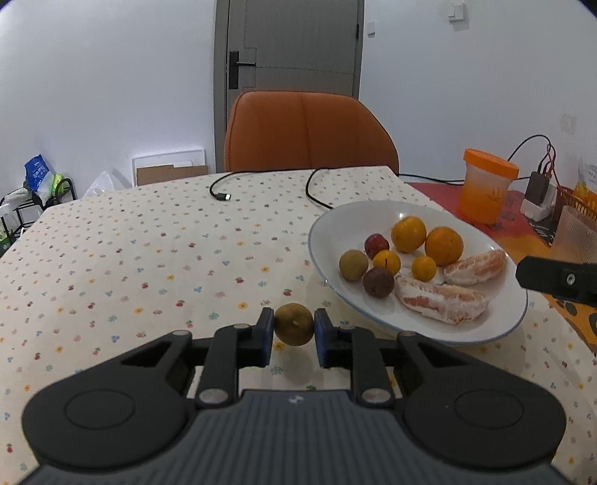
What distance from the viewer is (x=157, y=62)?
115.7 cm

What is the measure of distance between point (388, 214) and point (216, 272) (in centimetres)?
19.3

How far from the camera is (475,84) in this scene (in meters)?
0.71

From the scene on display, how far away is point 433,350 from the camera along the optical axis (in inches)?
3.24

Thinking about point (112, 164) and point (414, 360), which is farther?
point (112, 164)

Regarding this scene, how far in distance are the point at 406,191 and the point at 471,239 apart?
0.21m

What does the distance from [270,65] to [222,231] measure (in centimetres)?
146.1

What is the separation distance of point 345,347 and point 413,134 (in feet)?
4.31

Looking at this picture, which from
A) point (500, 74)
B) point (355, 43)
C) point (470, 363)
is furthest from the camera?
point (355, 43)

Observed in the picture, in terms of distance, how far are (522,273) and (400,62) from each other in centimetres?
140.4

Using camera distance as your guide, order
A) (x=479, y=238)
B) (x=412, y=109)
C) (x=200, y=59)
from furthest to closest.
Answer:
(x=200, y=59), (x=412, y=109), (x=479, y=238)

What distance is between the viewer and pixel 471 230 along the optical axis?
26.8 centimetres

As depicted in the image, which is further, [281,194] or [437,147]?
[437,147]

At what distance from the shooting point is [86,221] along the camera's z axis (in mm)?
329

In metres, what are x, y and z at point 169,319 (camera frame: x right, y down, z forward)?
(-0.098, 0.053, 0.196)

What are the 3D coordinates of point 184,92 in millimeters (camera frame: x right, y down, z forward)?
(-636, -895, 1306)

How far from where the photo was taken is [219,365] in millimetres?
74

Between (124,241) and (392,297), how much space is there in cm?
29.3

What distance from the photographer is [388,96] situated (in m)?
1.26

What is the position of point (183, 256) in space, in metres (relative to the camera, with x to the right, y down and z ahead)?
(-0.114, 0.006, 0.266)

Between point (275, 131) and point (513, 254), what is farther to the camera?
point (275, 131)

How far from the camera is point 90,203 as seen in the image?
1.248ft

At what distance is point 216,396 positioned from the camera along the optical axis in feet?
0.20
